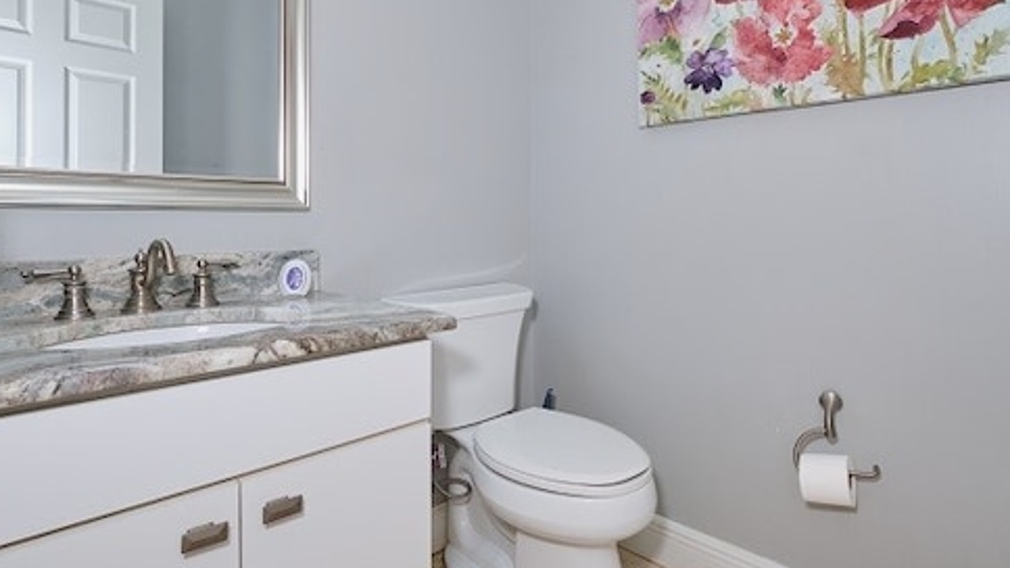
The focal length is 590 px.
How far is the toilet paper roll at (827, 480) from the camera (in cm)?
127.2
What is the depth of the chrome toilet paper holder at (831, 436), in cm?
135.8
